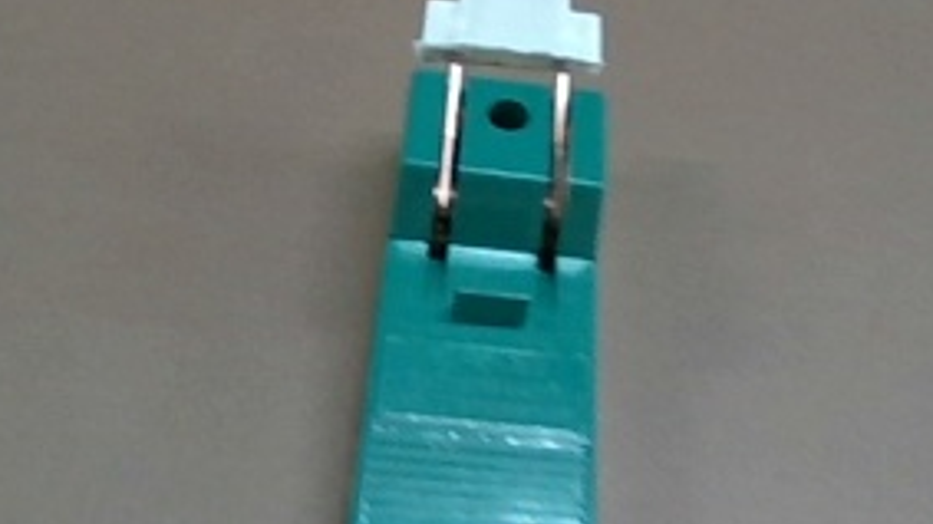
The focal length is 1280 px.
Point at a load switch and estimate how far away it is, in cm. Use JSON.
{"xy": [482, 360], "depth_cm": 23.8}
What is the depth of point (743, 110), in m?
0.333
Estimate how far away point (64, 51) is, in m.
0.316
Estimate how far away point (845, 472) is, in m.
0.267
